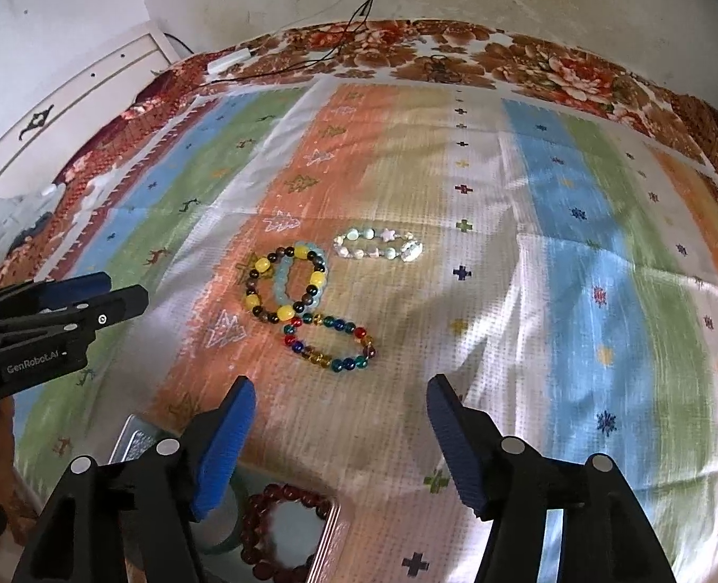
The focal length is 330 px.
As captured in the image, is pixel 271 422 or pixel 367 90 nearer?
pixel 271 422

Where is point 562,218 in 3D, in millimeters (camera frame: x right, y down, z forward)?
(225, -82, 303)

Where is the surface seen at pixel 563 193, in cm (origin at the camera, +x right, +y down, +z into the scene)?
(25.2, -12.3, 33.1)

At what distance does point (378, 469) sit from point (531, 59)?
2.942 feet

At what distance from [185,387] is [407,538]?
20.5 cm

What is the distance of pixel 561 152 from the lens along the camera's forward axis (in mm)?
389

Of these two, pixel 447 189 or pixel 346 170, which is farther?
pixel 346 170

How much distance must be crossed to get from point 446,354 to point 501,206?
0.185 meters

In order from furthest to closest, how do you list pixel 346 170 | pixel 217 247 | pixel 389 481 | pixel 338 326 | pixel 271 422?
pixel 346 170 → pixel 217 247 → pixel 338 326 → pixel 271 422 → pixel 389 481

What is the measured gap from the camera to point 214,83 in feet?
2.314

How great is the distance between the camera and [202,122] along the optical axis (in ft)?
1.836

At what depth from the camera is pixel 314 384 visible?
0.764 feet

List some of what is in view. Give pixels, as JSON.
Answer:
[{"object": "multicoloured glass-bead bracelet", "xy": [330, 342]}]

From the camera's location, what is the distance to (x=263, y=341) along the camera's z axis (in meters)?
0.258

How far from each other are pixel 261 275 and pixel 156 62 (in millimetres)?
1178

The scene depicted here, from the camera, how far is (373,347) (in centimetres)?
24.6

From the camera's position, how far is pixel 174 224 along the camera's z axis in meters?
0.360

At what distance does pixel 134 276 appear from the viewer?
0.316m
